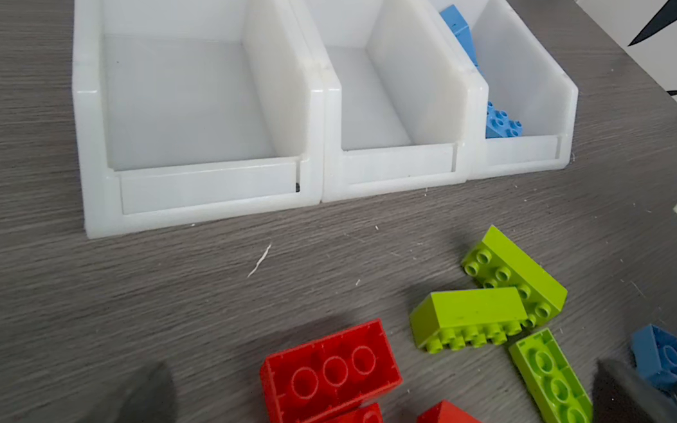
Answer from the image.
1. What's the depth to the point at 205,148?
around 29.5 cm
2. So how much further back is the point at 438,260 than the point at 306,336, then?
around 5.3 cm
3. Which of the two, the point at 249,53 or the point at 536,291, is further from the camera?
the point at 249,53
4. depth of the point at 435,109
around 32.5 cm
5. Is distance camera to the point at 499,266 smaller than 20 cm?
no
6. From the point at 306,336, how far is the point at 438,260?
around 10.8 cm
